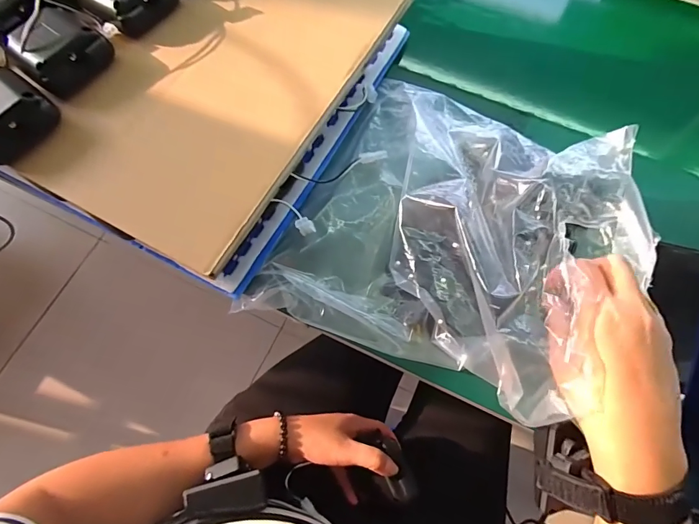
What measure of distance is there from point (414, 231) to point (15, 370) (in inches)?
52.12

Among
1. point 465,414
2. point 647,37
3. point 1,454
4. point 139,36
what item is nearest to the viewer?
point 139,36

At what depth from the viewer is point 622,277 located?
0.931 feet

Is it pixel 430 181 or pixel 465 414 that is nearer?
pixel 430 181

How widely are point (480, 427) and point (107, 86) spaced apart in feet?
1.895

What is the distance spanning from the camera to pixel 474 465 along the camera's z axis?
0.563m

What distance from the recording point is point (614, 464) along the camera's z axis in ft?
0.808

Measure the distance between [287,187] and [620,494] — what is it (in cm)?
32.8

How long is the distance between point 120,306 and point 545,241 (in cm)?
144.2

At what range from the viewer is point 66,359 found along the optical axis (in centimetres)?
128.7

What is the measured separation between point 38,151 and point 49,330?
109.7 centimetres

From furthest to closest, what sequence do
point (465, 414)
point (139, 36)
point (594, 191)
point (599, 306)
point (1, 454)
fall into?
1. point (1, 454)
2. point (465, 414)
3. point (139, 36)
4. point (594, 191)
5. point (599, 306)

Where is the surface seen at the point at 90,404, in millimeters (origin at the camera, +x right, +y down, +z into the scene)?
(-905, 497, 1422)

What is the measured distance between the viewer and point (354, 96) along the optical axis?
1.379 feet

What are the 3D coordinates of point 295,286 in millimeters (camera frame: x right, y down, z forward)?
(-45, 20, 339)

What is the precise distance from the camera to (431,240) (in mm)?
314

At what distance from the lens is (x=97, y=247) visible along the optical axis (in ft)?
3.932

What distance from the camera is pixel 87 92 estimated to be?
1.168ft

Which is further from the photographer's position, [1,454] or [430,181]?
[1,454]

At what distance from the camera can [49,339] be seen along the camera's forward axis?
120.4 centimetres

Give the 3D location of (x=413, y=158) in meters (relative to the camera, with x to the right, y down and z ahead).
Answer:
(0.054, -0.088, 0.343)

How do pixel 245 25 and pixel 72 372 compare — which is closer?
pixel 245 25
